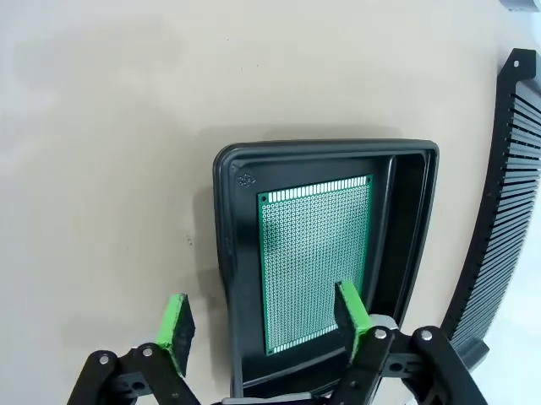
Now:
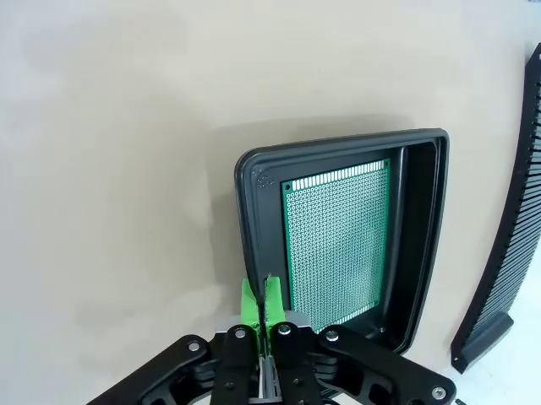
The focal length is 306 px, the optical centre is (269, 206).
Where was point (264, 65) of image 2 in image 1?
[137, 92]
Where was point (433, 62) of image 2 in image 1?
[370, 74]
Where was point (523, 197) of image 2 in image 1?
[494, 222]
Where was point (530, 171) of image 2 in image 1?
[502, 194]
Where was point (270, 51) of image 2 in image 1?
[145, 76]
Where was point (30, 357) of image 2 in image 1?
out of view
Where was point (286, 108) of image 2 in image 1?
[166, 140]
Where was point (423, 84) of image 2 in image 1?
[356, 100]
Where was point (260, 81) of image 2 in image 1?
[134, 111]
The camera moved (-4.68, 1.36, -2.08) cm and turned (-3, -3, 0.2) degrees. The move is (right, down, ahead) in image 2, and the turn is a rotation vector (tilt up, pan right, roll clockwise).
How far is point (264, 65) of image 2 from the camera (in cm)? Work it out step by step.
Same point in image 1: (137, 92)
Lens distortion: too large to triangulate
Depth by eye ≈ 13.5 cm
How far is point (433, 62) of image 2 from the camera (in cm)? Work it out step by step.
Same point in image 1: (370, 74)
Lens distortion: too large to triangulate
Depth by eye ≈ 17.5 cm
